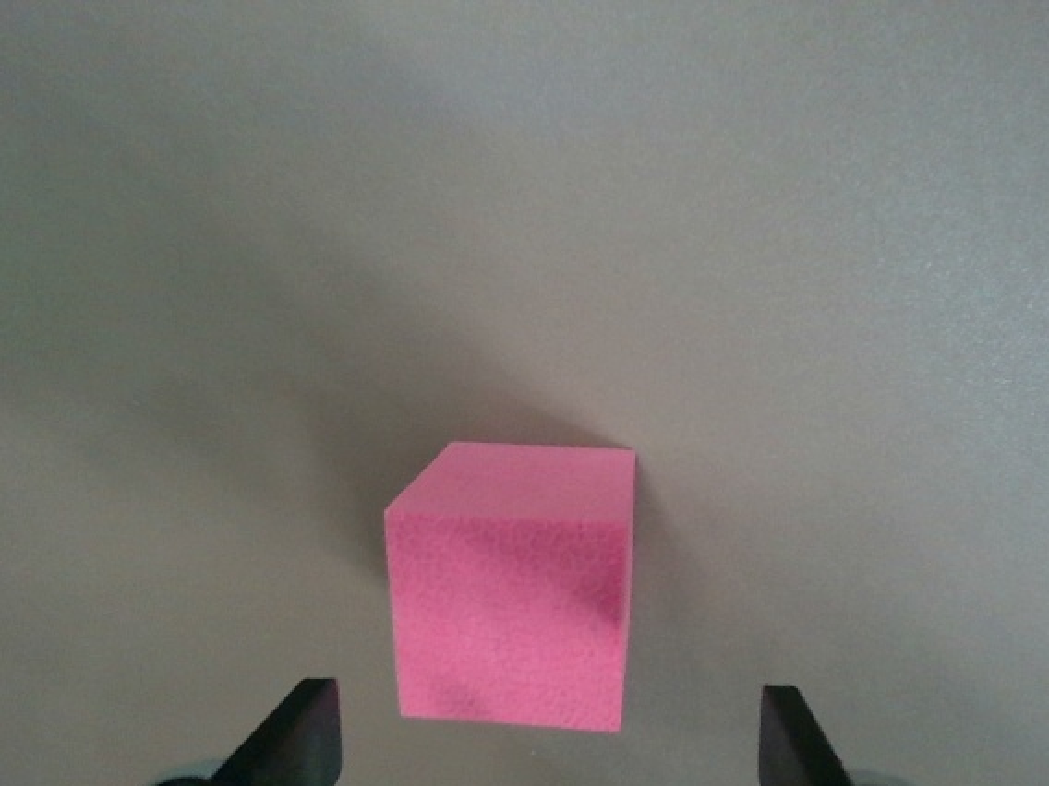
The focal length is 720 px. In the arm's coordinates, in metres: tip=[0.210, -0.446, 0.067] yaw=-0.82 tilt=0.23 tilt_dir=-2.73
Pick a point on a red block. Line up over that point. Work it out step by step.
Red block: pixel (512, 587)
Spot straight below the gripper: (558, 687)
Offset right in the picture ≈ -0.010 m
Offset up in the picture ≈ 0.027 m
Picture right, in the arm's axes = (cos(yaw), sin(yaw)) = (cos(-0.82), sin(-0.82)) = (0.682, -0.731)
Picture up, in the arm's axes = (-sin(yaw), cos(yaw)) = (0.731, 0.682)
Move = offset right × picture right + offset up × picture up = -0.010 × (0.682, -0.731) + 0.027 × (0.731, 0.682) = (0.013, 0.026) m
Goal = tip + move = (0.210, -0.446) + (0.013, 0.026) = (0.223, -0.420) m
Distance to move = √(0.013² + 0.026²) = 0.029 m
Lined up before moving (within 0.02 m)? 0.029 ≥ 0.02, so no
